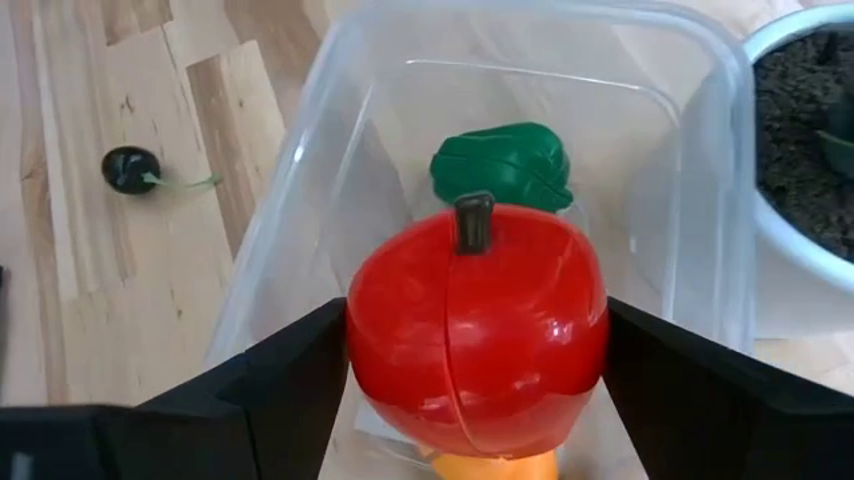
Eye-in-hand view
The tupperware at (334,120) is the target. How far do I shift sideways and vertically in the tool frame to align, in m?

Left by 0.063 meters, up by 0.036 meters.

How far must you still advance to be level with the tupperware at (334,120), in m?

About 0.135 meters.

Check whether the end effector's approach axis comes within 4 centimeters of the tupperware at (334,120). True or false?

False.

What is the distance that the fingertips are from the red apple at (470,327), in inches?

About 1.3 inches.

